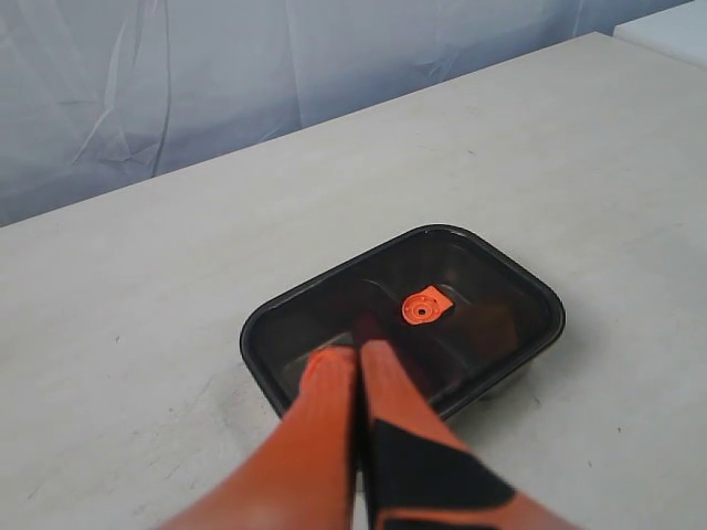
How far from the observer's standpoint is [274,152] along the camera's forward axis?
0.72 m

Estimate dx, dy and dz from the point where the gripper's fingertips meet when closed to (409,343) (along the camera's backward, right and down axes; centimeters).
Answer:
(-31.7, 4.4, 5.2)

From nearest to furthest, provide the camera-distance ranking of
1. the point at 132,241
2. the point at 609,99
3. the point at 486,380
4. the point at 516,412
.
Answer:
the point at 486,380
the point at 516,412
the point at 132,241
the point at 609,99

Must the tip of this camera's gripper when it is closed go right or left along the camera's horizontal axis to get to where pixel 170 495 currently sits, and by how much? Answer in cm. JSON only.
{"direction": "left", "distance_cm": 12.8}

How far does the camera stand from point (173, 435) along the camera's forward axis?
41.6cm

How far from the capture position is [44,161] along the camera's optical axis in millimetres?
665

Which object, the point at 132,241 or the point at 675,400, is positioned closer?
the point at 675,400

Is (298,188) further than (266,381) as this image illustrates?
Yes

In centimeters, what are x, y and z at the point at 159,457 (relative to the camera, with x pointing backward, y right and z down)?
(-40.3, -14.1, 16.0)

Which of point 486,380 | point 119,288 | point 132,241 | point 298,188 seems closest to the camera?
point 486,380

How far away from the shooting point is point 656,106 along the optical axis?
78.5 cm

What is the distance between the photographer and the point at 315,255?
0.56 metres

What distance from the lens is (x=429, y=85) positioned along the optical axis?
931 mm

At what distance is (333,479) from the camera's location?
6.9cm

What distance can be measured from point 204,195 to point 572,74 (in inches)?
24.08

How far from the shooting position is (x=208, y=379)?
453 mm

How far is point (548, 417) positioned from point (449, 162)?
362 millimetres

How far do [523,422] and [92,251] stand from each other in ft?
1.50

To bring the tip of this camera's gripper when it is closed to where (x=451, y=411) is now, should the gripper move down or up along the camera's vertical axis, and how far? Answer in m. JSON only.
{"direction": "down", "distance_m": 0.078}

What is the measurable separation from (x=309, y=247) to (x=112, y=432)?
0.25m

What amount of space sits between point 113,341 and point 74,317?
5.4cm

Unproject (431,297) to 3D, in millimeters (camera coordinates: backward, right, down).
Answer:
(-423, 62, 45)

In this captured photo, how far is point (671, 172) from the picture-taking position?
0.66m

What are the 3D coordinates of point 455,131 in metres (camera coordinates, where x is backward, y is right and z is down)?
(-0.752, 0.143, -0.150)

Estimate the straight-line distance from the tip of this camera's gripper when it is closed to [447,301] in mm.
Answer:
305

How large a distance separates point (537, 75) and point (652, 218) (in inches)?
14.75
